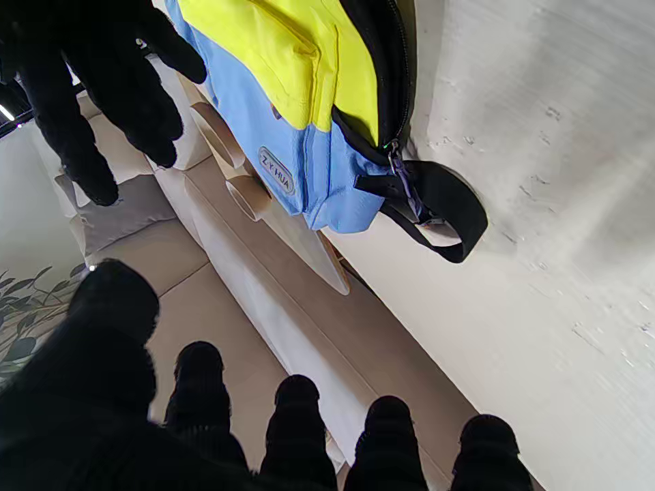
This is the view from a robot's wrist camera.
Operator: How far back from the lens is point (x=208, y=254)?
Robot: ~716 millimeters.
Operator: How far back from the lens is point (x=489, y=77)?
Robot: ~179 millimeters.
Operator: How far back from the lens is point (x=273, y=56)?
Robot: ~266 millimeters.
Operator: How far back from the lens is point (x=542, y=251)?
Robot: ~216 millimeters.
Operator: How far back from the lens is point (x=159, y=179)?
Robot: ~822 millimeters.
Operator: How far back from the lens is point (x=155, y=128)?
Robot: ~242 millimeters.
